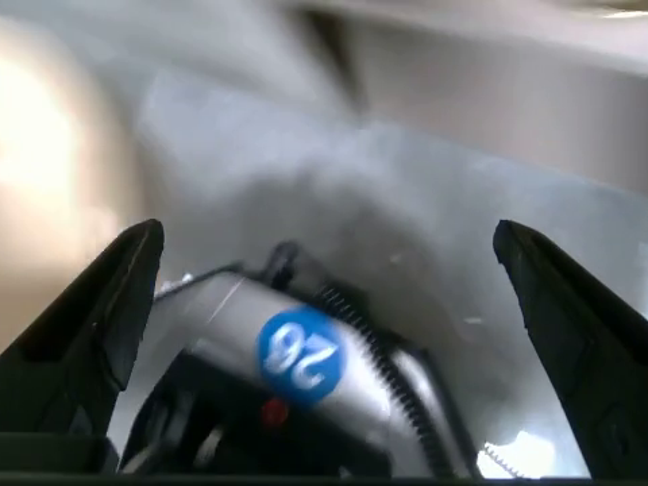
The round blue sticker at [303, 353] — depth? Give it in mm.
That's 463 mm.
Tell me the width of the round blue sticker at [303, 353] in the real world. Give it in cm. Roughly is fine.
Best guess: 9 cm.
